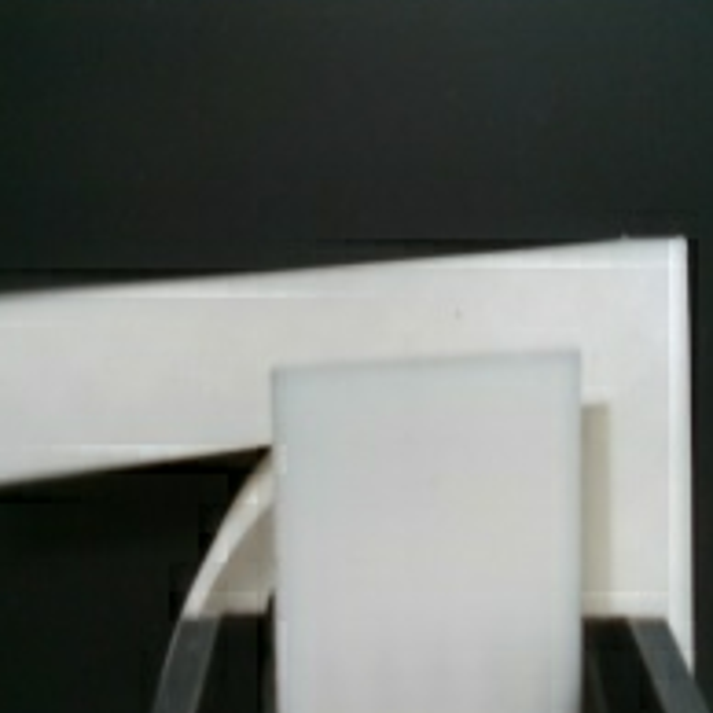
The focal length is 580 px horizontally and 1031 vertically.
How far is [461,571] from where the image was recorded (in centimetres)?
7.5

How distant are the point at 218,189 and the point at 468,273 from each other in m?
0.07

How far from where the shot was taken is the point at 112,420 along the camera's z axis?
0.12m

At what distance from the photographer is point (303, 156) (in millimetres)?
153

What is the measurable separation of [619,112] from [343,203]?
78 millimetres

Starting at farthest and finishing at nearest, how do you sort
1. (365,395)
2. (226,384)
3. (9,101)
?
(9,101), (226,384), (365,395)

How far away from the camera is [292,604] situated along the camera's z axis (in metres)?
0.08

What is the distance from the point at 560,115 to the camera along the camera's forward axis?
0.516 ft

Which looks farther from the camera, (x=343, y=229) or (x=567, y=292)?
(x=343, y=229)

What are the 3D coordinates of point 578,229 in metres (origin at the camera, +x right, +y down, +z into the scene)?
(0.062, -0.020, 0.159)

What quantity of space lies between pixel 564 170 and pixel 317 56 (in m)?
0.07

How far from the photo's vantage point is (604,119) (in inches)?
6.22

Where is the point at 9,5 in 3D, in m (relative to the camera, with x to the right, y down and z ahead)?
(-0.085, -0.049, 0.146)

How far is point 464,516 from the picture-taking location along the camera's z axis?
75 mm

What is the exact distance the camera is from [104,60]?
0.488ft

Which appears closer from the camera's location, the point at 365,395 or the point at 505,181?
the point at 365,395

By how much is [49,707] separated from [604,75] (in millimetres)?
177

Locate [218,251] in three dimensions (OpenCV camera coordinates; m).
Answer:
(-0.036, -0.015, 0.153)

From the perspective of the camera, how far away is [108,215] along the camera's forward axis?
0.15 m

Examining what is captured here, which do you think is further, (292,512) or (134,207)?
(134,207)

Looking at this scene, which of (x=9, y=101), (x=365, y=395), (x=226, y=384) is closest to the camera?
(x=365, y=395)

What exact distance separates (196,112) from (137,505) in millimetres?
60

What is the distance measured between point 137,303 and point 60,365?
0.02 m
